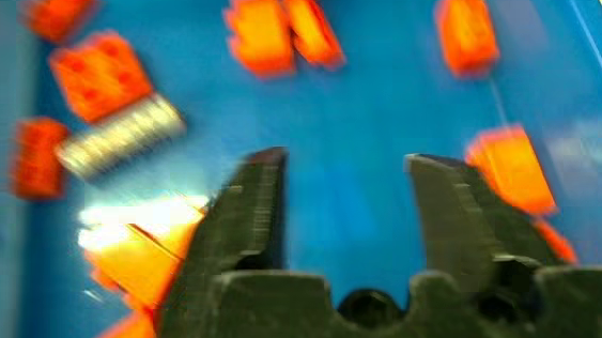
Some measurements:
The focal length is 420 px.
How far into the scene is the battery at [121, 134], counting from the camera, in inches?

7.1 in

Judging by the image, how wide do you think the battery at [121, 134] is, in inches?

0.8 in

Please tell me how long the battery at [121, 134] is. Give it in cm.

5.4 cm

